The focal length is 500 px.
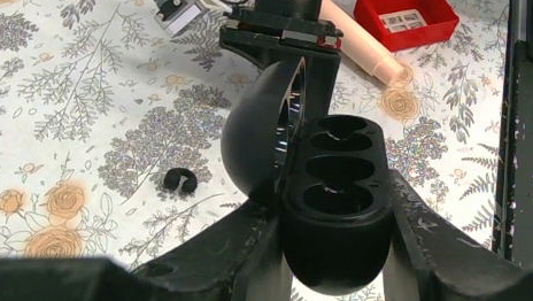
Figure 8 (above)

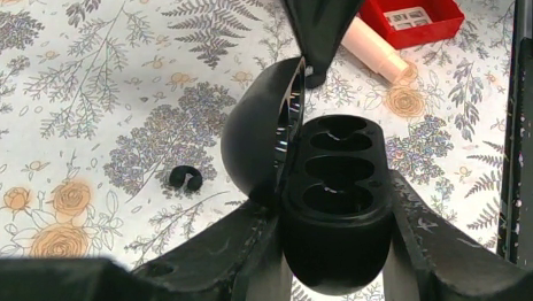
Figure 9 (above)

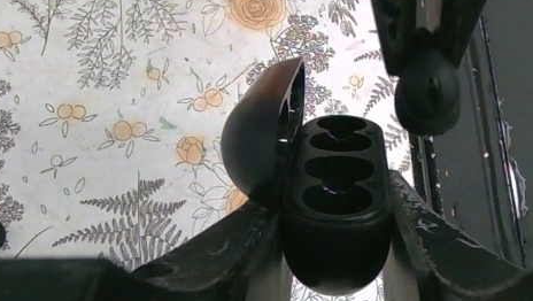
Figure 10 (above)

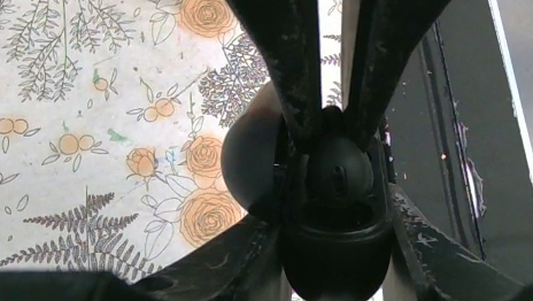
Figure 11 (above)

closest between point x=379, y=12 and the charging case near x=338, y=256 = Point x=379, y=12.
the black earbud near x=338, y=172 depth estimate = 0.099 meters.
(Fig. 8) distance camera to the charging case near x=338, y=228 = 0.096 meters.
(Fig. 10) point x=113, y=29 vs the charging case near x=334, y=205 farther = Point x=113, y=29.
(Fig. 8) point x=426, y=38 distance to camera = 0.520 meters.
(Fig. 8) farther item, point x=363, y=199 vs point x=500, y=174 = Point x=500, y=174.
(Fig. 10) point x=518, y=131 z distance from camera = 0.363 meters.
